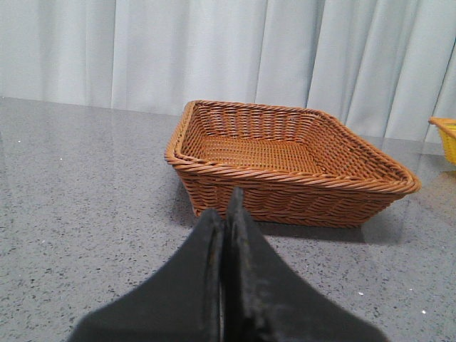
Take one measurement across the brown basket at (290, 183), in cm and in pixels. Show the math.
True size ≈ 23.6 cm
Edge pixels: (165, 154), (415, 176)
Size in the image = √((415 − 165)² + (176 − 154)²) = 251 px
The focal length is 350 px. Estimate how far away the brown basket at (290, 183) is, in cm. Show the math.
Distance from the camera = focal length × true size ÷ size in the image = 350 × 23.6 ÷ 251 = 32.9 cm
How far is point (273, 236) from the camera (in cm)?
32.7
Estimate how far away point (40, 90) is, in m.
0.765
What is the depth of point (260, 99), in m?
0.769
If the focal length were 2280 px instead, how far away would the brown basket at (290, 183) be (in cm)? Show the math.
Distance from the camera = focal length × true size ÷ size in the image = 2280 × 23.6 ÷ 251 = 214.4 cm
